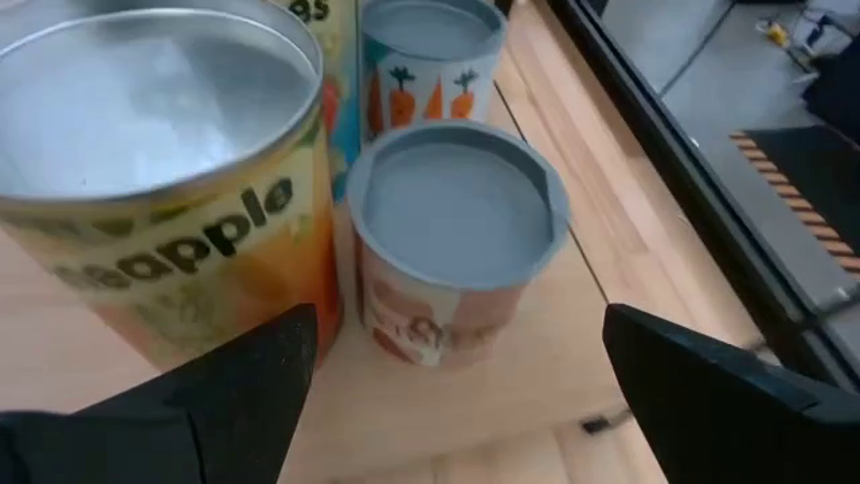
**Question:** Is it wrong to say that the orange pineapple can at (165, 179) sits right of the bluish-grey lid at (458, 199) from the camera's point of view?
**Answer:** yes

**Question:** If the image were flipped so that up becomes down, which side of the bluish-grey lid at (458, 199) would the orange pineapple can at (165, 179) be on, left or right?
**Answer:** left

